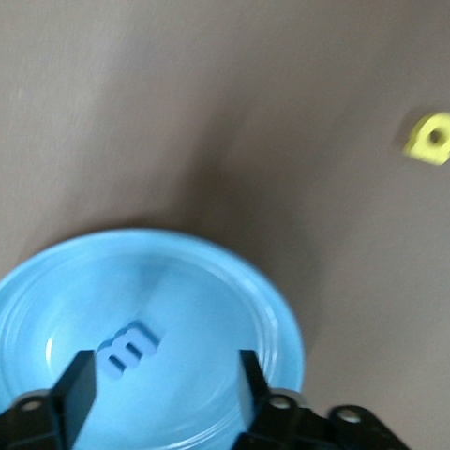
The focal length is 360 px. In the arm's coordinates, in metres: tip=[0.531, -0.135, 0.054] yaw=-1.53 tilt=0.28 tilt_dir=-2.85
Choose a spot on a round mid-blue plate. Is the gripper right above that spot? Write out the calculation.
Round mid-blue plate: pixel (166, 304)
Where the gripper would land: (165, 301)
Offset right in the image ≈ 0.001 m
Offset up in the image ≈ -0.003 m
Image right, in the arm's axes = (cos(yaw), sin(yaw)) = (cos(-1.53), sin(-1.53)) = (0.041, -0.999)
Image up, in the arm's axes = (-sin(yaw), cos(yaw)) = (0.999, 0.041)
Move = offset right · image right + offset up · image up = 0.001 · (0.041, -0.999) + (-0.003) · (0.999, 0.041) = (-0.003, -0.001) m
New position = tip + move = (0.531, -0.135) + (-0.003, -0.001) = (0.528, -0.136) m
Length of the move = √((-0.003)² + (-0.001)²) = 0.003 m
Lined up (within 0.02 m)? 0.003 < 0.02, so yes
